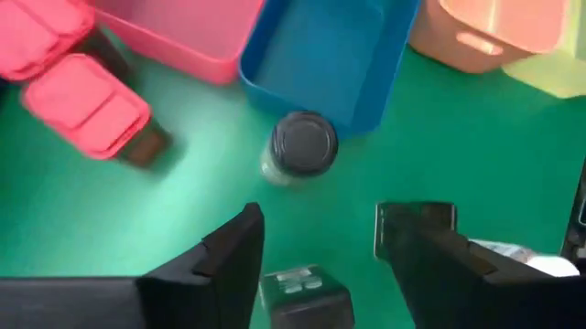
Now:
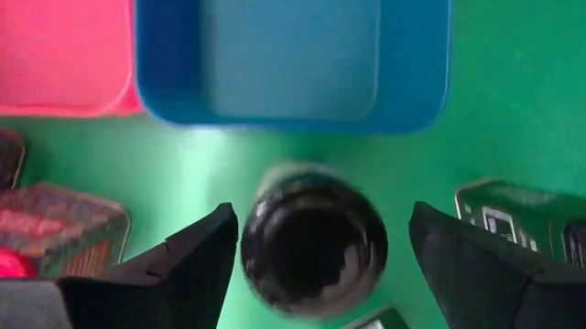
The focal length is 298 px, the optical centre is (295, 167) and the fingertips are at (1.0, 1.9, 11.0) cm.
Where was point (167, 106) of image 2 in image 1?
[246, 70]
